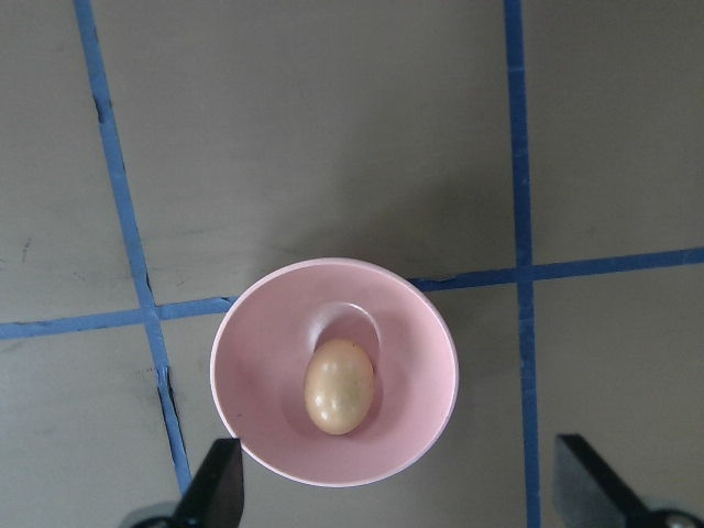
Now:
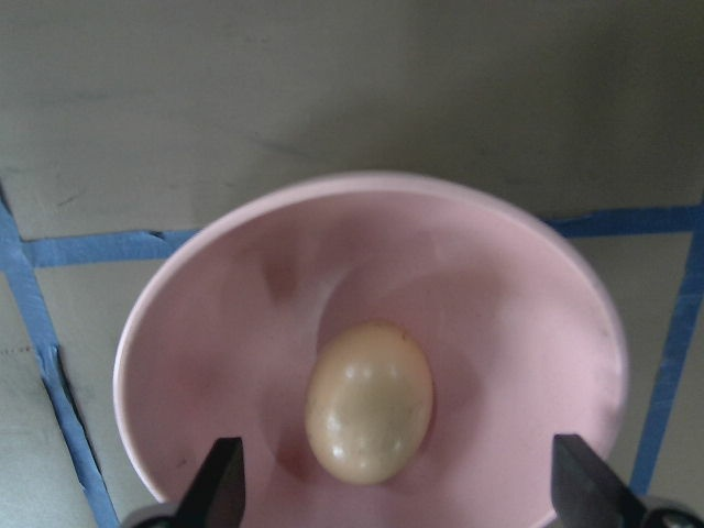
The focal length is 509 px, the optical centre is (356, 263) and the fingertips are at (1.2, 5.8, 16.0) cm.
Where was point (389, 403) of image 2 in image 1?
[347, 384]
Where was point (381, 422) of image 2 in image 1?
[343, 396]
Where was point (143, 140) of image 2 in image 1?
[220, 251]
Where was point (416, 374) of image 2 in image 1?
[362, 367]
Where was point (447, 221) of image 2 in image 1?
[373, 283]
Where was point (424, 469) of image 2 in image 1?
[376, 430]
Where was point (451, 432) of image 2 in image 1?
[391, 406]
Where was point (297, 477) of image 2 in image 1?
[300, 434]
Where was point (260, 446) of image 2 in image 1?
[279, 415]
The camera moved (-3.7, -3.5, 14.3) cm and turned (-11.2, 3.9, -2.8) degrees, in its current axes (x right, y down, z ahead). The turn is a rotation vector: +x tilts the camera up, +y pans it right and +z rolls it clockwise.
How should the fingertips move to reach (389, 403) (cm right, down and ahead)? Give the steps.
Same point in image 1: (347, 384)
Lens distortion: small
With the camera's turn undone = (347, 384) rotated by (11.2, -3.9, 2.8) degrees = (309, 281)
Parallax in y = 281 - 403 = -122 px
Pixels from centre = 281 - 263 = 18 px
Depth = (focal length * move down - pixels from centre * move ahead) / parallax = (509 * (-3.5) - 18 * 14.3) / (-122) = (-1781.5 - 257.4) / (-122) = -2038.9 / (-122) = 16.7 cm
Right of the camera = (x - centre x) * depth / focal length = (389 - 356) * 16.7 / 509 = 1.1 cm
Down from the camera = (y - centre y) * depth / focal length = (403 - 263) * 16.7 / 509 = 4.6 cm
From the fingertips = (right, down, depth) - fingertips = (1.1, 4.6, 16.7) - (1.2, 5.8, 16.0) = (-0.1, -1.2, 0.7) cm
Would the fingertips close on that exact spot? maybe
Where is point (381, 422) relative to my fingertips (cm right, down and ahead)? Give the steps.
Same point in image 1: (343, 396)
Lens distortion: small
With the camera's turn undone = (343, 396) rotated by (11.2, -3.9, 2.8) degrees = (305, 292)
Parallax in y = 292 - 422 = -130 px
Pixels from centre = 292 - 263 = 29 px
Depth = (focal length * move down - pixels from centre * move ahead) / parallax = (509 * (-3.5) - 29 * 14.3) / (-130) = (-1781.5 - 414.7) / (-130) = -2196.2 / (-130) = 16.9 cm
Right of the camera = (x - centre x) * depth / focal length = (381 - 356) * 16.9 / 509 = 0.8 cm
Down from the camera = (y - centre y) * depth / focal length = (422 - 263) * 16.9 / 509 = 5.3 cm
From the fingertips = (right, down, depth) - fingertips = (0.8, 5.3, 16.9) - (1.2, 5.8, 16.0) = (-0.4, -0.5, 0.9) cm
Would the fingertips close on that exact spot? maybe
